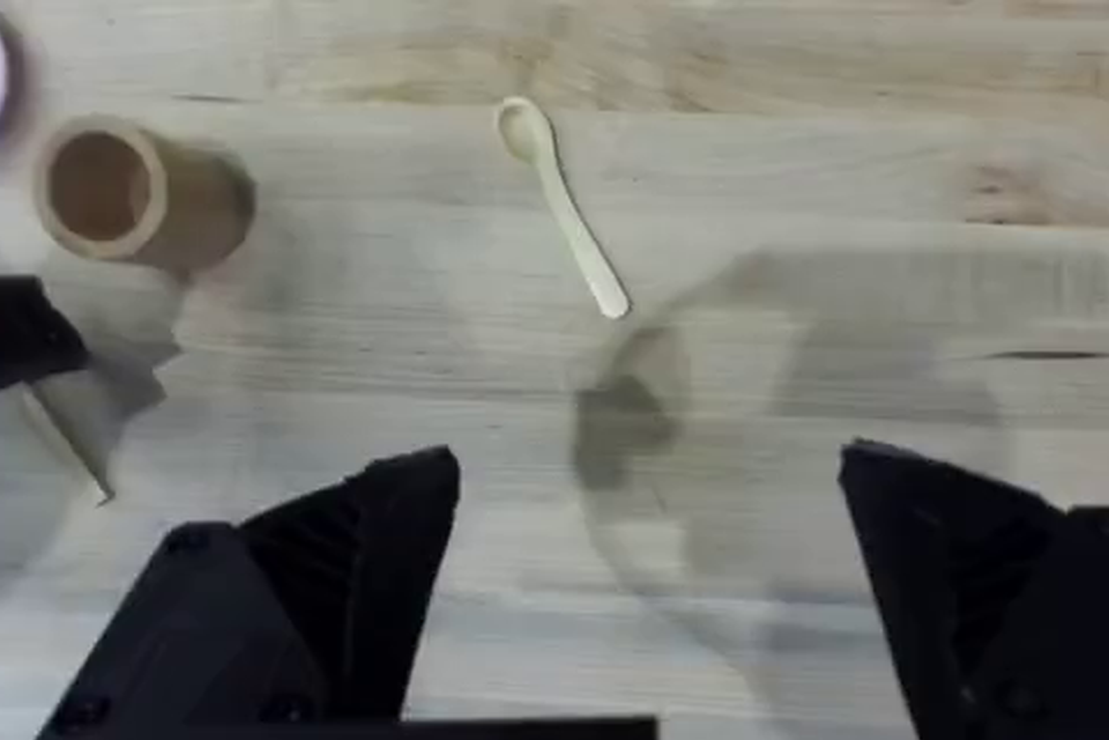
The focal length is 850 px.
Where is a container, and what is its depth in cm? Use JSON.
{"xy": [114, 190], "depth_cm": 37.5}
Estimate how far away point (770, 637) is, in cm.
40.6
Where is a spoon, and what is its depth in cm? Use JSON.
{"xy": [560, 204], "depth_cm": 38.9}
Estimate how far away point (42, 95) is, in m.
0.395
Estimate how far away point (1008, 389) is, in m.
0.391
